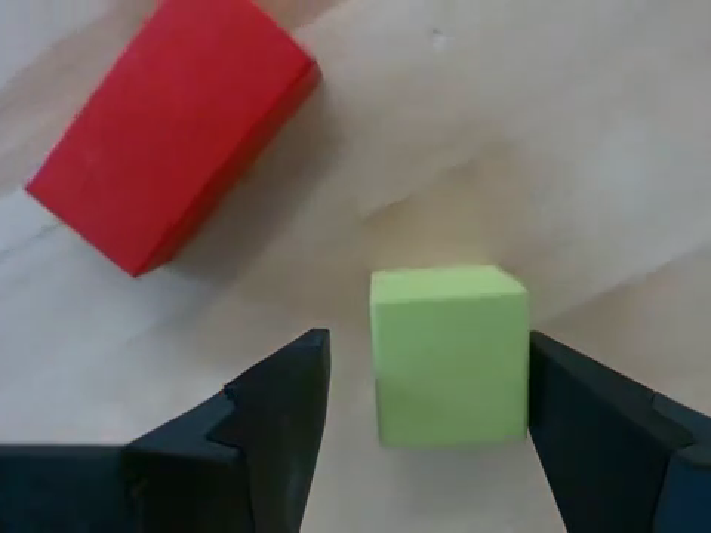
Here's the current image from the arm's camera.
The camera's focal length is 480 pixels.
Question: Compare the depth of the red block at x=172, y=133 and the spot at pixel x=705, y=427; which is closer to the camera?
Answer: spot at pixel x=705, y=427

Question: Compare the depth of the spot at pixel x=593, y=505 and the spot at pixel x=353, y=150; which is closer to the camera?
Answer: spot at pixel x=593, y=505

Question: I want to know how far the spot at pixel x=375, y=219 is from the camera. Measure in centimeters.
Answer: 10.6

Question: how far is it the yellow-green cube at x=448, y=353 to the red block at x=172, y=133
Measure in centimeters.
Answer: 6.6

